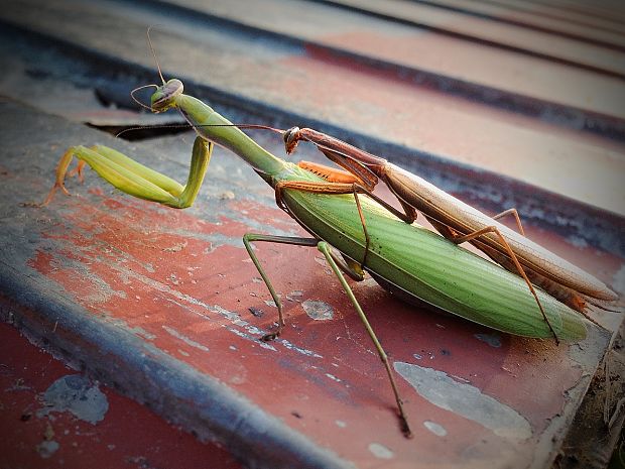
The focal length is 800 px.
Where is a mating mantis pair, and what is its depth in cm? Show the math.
Location: (356, 228)
Endpoints: (74, 147), (586, 325)
Span in the image = sqrt((586 - 74)^2 + (325 - 147)^2) = 542 px
True span: about 7.8 cm
Distance = focal length * true span / span in the image = 800 * 7.8 / 542 = 11.5 cm
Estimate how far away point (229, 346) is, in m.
0.104
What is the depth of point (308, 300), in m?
0.118
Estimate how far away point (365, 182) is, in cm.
11.7
